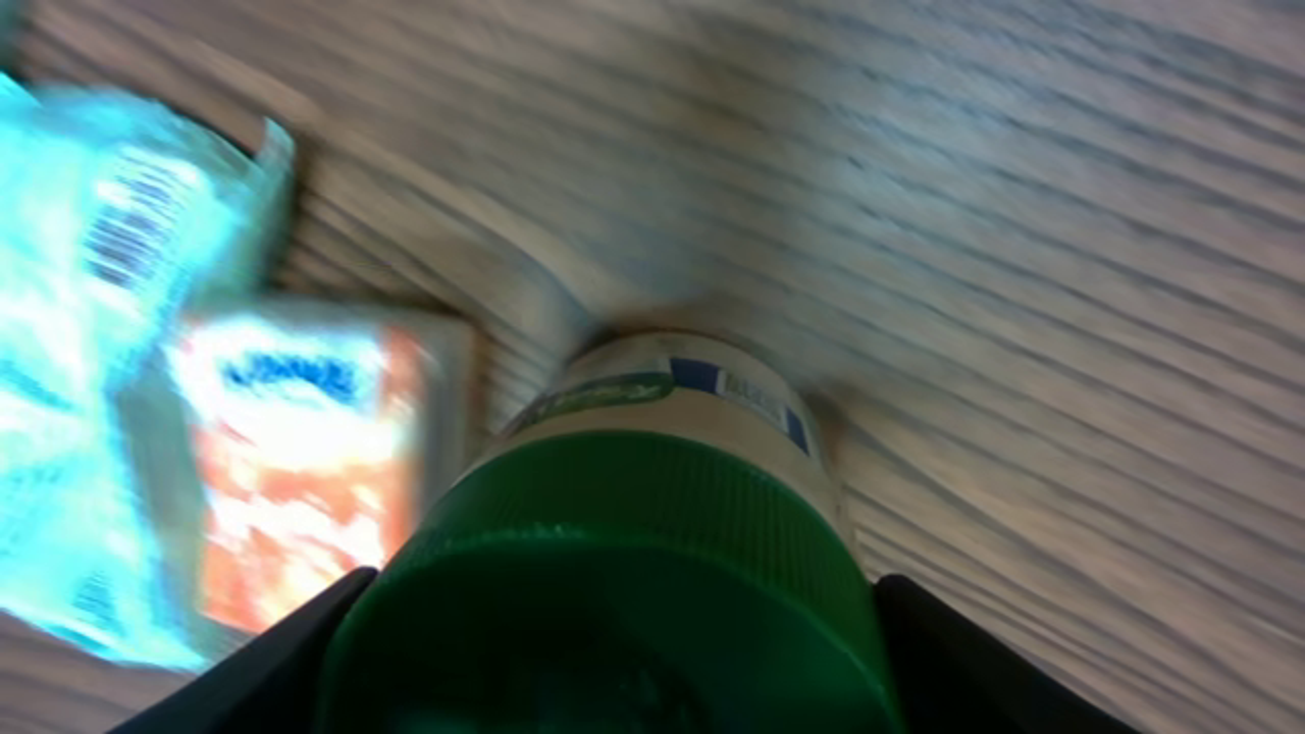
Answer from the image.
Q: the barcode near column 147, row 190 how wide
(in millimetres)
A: about 14mm
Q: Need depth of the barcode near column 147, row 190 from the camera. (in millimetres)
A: about 122mm
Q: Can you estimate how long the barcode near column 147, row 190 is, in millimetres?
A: about 26mm
